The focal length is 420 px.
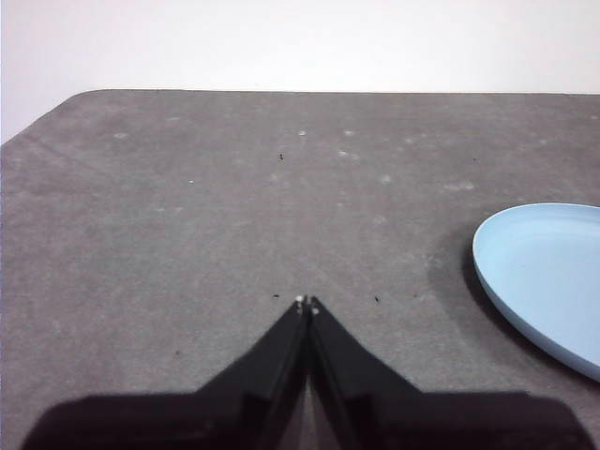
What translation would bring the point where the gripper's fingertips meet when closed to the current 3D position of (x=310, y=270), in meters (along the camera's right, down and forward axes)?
(0.003, 0.008, 0.198)

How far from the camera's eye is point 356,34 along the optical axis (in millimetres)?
710

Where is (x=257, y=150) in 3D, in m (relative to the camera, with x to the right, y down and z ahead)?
(-0.062, -0.093, 0.527)

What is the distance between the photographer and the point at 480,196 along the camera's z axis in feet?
1.451

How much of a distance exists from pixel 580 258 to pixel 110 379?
0.353 metres

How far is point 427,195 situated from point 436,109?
300 mm

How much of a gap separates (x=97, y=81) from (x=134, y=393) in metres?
0.647

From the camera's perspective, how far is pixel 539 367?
0.258m

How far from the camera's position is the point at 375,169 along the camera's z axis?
0.491 m

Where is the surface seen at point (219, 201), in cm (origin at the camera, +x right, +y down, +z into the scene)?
(-8.6, -2.4, 41.9)

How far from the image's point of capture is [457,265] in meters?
0.342

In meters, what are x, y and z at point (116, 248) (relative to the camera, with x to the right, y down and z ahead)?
(-0.155, 0.019, 0.348)

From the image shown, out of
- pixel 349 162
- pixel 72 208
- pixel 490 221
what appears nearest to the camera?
pixel 490 221

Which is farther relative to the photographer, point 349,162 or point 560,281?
point 349,162

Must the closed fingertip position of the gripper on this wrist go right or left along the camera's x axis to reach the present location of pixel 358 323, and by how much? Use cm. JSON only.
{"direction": "right", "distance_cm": 3.4}

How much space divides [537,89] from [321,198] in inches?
22.59

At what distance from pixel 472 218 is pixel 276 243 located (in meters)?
0.189

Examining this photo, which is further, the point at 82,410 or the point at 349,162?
the point at 349,162

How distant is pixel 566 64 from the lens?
0.752 m

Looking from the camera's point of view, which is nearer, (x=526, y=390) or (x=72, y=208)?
(x=526, y=390)

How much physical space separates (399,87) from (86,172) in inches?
21.12

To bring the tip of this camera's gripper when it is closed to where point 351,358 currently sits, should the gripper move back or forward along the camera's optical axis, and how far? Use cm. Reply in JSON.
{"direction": "back", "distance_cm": 4.1}

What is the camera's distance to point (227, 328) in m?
0.278

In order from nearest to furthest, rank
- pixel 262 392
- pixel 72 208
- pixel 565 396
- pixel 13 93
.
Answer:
pixel 262 392 < pixel 565 396 < pixel 72 208 < pixel 13 93

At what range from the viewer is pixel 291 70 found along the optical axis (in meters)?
0.736

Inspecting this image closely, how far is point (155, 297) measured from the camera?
0.989 ft

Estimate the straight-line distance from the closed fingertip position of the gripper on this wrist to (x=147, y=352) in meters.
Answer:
0.168
